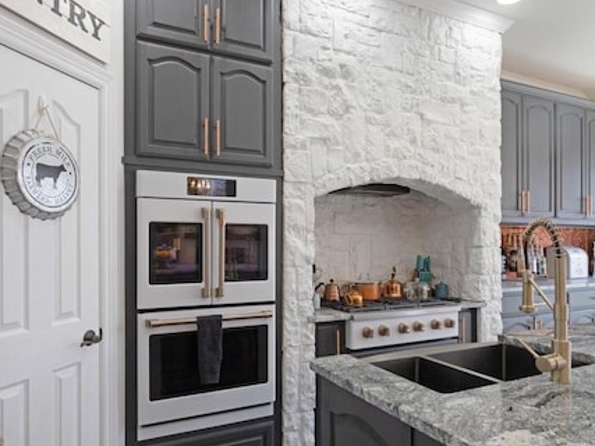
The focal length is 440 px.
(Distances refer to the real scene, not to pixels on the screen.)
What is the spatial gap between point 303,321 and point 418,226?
1742 millimetres

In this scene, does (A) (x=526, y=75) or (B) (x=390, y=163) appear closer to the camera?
(B) (x=390, y=163)

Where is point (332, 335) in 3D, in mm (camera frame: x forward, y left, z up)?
(2843, -223, -734)

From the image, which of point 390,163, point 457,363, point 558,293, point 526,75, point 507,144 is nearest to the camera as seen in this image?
point 558,293

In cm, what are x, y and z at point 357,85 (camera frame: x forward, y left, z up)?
(302, -39, 91)

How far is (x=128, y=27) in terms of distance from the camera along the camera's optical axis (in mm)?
2257

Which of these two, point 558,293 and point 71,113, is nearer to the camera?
point 558,293

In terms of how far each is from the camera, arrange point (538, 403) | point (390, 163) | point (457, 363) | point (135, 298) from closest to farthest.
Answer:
point (538, 403)
point (457, 363)
point (135, 298)
point (390, 163)

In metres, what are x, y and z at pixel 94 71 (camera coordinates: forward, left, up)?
(2.03, 0.95, 0.70)

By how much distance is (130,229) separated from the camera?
2213 millimetres

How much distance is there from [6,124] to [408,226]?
3127mm

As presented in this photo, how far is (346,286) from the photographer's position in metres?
3.38

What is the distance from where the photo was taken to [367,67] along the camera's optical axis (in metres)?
3.07

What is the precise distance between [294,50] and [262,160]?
2.42 ft

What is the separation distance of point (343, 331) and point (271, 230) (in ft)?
2.81

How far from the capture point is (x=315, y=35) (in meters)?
2.86

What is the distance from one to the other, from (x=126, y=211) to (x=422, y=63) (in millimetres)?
2373

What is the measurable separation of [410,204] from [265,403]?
2.19 m

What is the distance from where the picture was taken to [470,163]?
351cm

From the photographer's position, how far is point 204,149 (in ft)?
7.97

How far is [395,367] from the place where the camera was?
5.38 ft

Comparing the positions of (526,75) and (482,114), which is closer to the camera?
(482,114)

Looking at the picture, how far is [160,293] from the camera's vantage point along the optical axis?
2.25 metres
